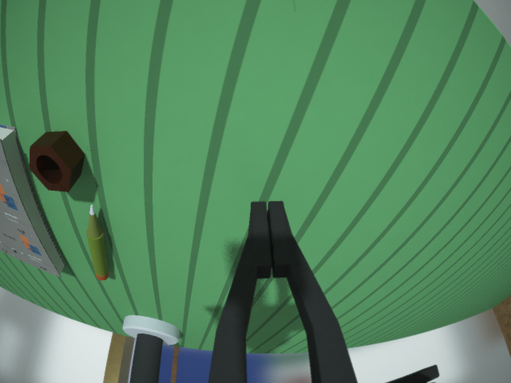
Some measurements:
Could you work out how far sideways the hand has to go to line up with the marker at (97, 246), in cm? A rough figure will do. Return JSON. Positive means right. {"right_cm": -13}
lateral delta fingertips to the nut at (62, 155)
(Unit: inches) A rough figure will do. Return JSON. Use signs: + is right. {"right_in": -4}
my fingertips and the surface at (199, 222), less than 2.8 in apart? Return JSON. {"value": true}
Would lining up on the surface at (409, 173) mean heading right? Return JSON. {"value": true}
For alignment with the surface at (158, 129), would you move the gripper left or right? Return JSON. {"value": "left"}
